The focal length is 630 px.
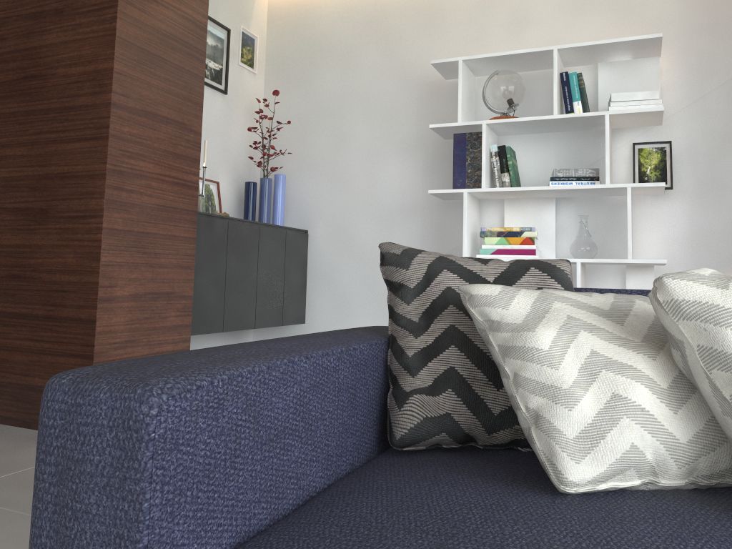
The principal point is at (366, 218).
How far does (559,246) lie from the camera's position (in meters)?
3.38

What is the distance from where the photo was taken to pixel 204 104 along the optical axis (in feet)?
12.1

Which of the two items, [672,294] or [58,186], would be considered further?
[58,186]

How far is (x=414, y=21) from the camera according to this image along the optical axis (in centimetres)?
386

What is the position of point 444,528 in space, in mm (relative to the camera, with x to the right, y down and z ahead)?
(92, 364, 739)

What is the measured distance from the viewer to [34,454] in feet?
6.93

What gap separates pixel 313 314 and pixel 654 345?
3041 mm

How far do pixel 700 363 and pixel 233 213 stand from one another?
328 centimetres

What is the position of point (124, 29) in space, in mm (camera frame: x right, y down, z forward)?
(-965, -754, 2526)

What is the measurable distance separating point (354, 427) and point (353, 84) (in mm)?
3150

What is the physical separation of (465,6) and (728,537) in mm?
3409

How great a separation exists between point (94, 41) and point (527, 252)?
220 centimetres

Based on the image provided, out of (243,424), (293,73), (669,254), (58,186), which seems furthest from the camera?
(293,73)

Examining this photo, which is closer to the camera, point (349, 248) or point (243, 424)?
point (243, 424)

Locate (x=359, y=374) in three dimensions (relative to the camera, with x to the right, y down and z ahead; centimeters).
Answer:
(-1, 27, 109)

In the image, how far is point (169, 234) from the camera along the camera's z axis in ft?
9.01

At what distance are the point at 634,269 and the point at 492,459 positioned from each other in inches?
94.4

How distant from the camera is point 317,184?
401 centimetres

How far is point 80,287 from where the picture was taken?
7.95ft

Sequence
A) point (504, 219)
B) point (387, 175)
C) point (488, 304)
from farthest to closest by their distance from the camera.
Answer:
1. point (387, 175)
2. point (504, 219)
3. point (488, 304)

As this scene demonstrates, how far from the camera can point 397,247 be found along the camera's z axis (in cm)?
129

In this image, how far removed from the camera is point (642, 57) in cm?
327
